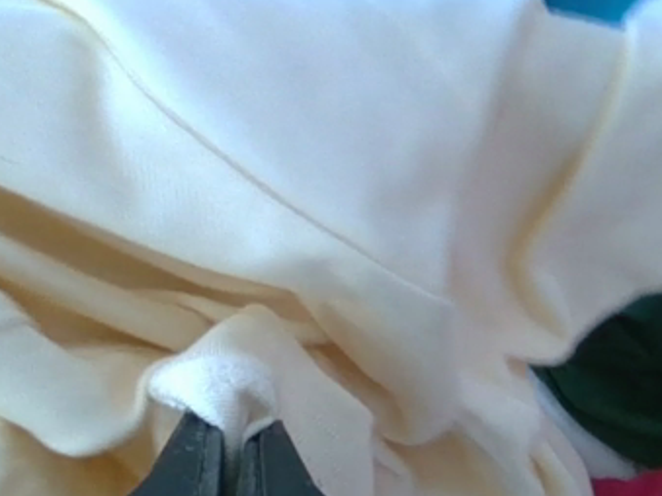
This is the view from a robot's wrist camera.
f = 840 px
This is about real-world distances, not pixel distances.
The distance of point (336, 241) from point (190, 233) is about 3 cm.
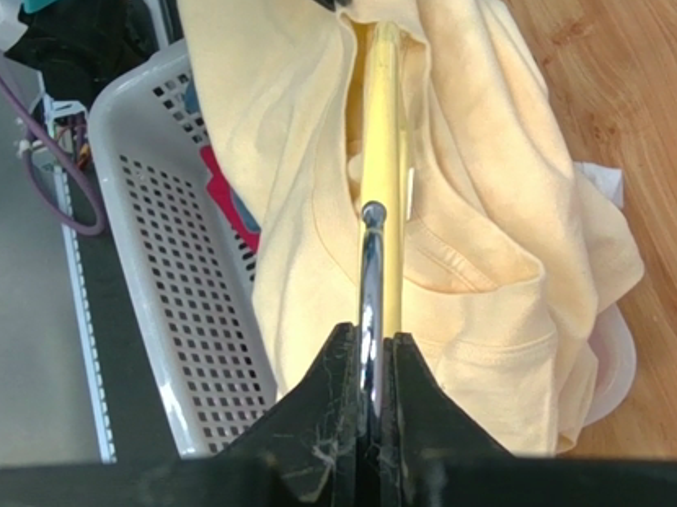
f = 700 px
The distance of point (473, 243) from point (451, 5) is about 13 cm.
